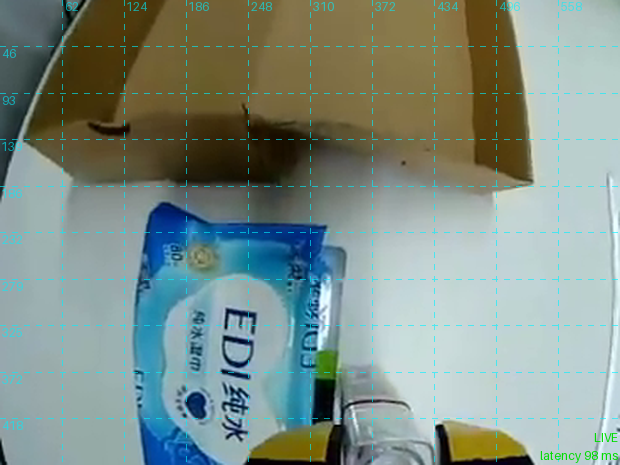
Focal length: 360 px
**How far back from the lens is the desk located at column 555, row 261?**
20.5 cm.

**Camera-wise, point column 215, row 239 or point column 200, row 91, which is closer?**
Point column 215, row 239.

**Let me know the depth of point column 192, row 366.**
17.8 cm.

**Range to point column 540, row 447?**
17.8 cm.

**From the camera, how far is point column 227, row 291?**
18.2 cm.

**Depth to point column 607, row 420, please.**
17.3 cm.

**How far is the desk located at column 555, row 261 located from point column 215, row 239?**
22.3 cm.

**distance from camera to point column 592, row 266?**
20.1 cm.

